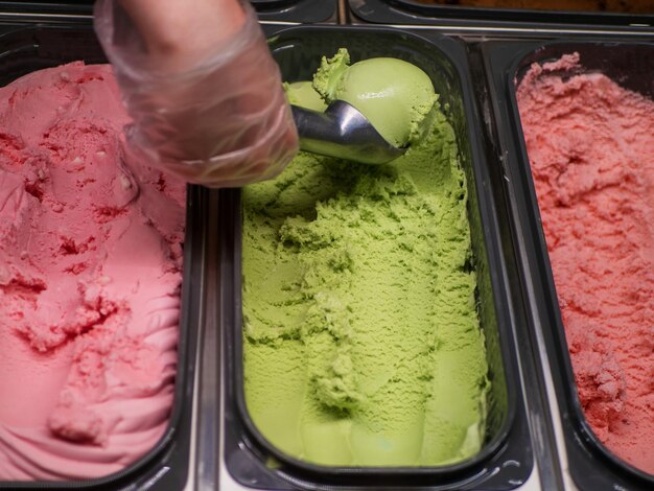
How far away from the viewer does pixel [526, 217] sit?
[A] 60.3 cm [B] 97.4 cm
[A]
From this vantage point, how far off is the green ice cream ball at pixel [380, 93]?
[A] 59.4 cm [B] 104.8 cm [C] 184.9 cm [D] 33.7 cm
[A]
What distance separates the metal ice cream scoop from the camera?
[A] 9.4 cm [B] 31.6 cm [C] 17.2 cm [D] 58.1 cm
[D]
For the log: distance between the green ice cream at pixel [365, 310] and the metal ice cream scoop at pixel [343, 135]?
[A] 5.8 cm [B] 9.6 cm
[B]
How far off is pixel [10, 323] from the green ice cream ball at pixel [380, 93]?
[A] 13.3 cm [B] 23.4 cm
[B]
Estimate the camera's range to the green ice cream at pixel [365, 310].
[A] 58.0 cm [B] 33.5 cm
[A]
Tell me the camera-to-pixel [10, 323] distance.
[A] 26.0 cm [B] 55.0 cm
[B]
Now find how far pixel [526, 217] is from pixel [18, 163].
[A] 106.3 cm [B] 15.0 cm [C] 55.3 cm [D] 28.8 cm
[D]
